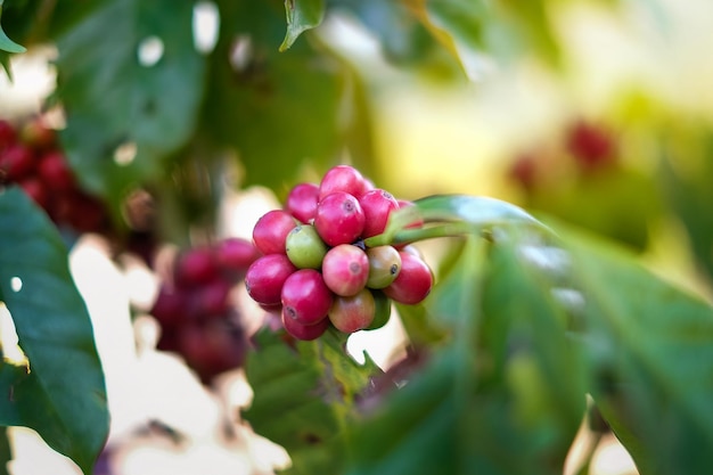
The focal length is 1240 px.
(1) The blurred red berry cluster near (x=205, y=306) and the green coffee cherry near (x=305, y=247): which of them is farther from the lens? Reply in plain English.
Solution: That's the blurred red berry cluster.
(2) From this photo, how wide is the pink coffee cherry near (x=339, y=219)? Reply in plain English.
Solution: I'd put it at 1.3 cm.
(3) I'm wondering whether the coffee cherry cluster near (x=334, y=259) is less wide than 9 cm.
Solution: yes
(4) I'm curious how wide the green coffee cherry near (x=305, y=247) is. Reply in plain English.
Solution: roughly 1.2 cm
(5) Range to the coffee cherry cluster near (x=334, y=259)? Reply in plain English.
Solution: Depth: 31.5 cm.
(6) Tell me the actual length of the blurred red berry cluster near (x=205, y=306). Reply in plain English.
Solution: 4.9 cm or so.
